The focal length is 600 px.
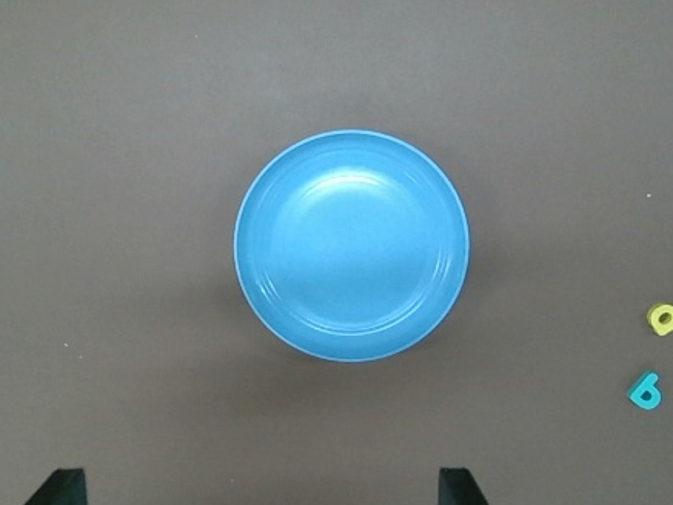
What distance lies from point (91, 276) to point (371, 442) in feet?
0.988

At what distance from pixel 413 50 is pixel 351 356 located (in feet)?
0.878

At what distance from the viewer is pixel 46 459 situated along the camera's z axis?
55.9cm

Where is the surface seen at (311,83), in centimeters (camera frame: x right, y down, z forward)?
(-2.1, -14.4, 51.0)

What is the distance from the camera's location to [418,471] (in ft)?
1.847

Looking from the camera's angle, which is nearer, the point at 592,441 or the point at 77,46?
the point at 77,46

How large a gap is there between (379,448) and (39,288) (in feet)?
1.146

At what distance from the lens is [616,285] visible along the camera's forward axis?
0.539 meters

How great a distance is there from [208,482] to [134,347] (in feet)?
0.490

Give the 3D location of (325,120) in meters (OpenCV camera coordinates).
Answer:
(-0.010, -0.113, 0.515)

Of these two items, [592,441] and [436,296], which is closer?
[436,296]

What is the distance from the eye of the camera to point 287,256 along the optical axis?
52.3 cm

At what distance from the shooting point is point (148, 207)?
0.524m

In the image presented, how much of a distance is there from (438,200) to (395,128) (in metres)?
0.072

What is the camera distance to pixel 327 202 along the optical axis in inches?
20.35

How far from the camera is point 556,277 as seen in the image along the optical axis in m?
0.537

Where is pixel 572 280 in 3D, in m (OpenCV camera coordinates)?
(0.207, 0.025, 0.538)

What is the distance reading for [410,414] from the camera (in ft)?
1.820

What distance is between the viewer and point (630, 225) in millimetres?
531

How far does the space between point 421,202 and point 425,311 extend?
94 mm
